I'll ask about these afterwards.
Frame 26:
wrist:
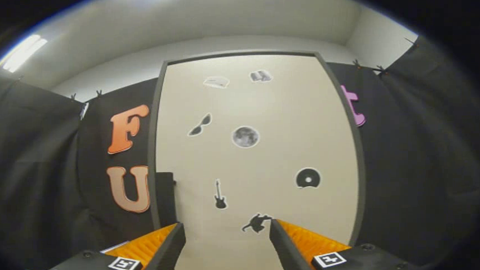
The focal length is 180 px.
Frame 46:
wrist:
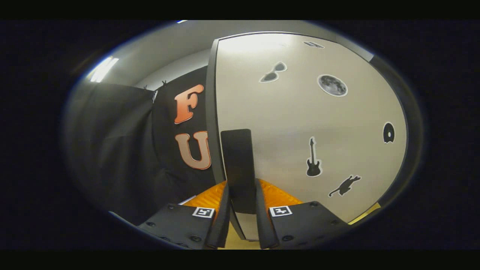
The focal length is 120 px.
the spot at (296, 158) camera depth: 145 millimetres
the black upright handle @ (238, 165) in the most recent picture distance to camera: 125 millimetres
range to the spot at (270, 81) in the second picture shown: 151 millimetres
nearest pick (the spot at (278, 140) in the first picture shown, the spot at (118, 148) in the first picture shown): The spot at (278, 140) in the first picture shown
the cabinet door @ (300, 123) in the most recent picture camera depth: 143 millimetres
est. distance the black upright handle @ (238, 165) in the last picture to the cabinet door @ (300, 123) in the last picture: 95 millimetres
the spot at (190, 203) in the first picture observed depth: 278 millimetres
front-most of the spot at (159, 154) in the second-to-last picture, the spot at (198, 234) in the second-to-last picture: The spot at (198, 234) in the second-to-last picture
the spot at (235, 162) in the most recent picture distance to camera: 125 millimetres
